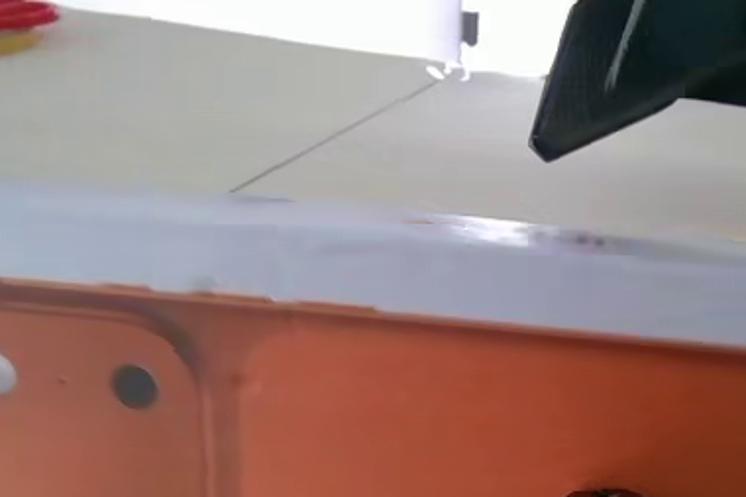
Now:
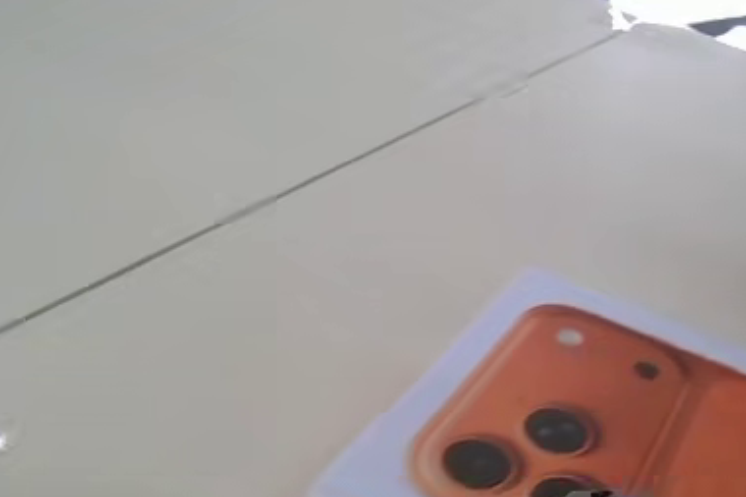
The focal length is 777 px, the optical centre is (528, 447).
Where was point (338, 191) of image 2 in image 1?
hidden
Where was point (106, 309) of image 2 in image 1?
out of view
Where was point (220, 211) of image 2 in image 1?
hidden
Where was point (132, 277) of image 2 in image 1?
hidden
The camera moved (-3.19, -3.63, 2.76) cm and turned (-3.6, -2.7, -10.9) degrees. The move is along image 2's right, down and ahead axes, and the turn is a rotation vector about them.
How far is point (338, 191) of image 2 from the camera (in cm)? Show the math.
In image 1: hidden, so can't triangulate
Estimated depth ≈ 29.8 cm
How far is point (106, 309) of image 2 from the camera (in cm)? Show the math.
In image 1: out of view, so can't triangulate
Estimated depth ≈ 22.4 cm
